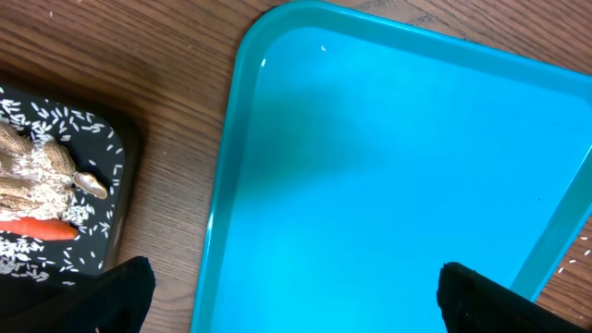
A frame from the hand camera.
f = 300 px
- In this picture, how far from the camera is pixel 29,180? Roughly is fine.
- About 0.21 metres.
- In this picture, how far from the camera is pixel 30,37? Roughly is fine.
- About 0.20 metres.
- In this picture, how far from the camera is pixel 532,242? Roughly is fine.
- About 0.27 metres.
